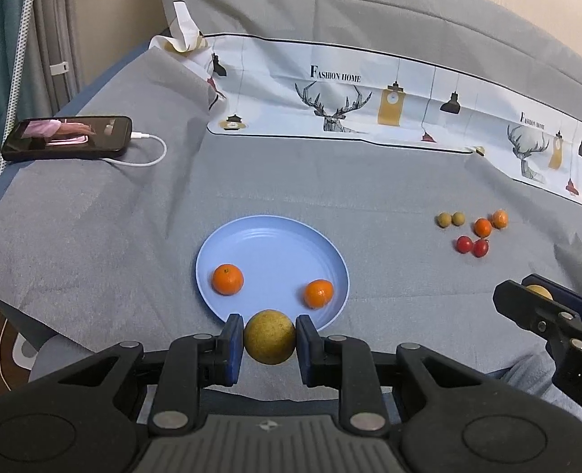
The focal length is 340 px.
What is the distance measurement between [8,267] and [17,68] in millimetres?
597

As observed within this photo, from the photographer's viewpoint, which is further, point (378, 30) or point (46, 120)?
point (378, 30)

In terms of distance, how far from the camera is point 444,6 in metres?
0.622

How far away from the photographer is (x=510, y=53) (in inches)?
26.61

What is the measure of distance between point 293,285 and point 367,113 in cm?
55.6

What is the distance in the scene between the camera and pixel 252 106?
0.758 metres

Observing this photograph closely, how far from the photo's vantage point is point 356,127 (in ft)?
2.566

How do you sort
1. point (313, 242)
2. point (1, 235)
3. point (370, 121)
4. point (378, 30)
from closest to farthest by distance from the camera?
point (1, 235), point (313, 242), point (378, 30), point (370, 121)

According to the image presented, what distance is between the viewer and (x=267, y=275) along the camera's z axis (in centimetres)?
44.9

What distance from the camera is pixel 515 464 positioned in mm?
40

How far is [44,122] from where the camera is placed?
0.321m

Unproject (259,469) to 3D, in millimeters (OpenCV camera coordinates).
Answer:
(-5, 39, 47)

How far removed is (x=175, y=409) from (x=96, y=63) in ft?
3.862

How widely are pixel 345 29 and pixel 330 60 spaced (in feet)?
0.289

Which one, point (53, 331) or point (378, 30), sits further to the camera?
point (378, 30)

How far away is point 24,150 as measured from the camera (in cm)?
28.2

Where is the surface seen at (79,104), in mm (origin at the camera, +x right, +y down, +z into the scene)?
(-303, -194, 389)

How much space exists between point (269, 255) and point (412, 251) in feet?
0.799

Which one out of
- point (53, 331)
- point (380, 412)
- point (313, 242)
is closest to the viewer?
point (380, 412)

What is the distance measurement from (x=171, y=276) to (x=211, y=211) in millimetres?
152

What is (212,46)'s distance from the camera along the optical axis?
653 mm

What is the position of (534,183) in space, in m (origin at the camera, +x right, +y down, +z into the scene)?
(0.732, -0.158, 0.802)

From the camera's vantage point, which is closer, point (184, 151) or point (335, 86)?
point (184, 151)
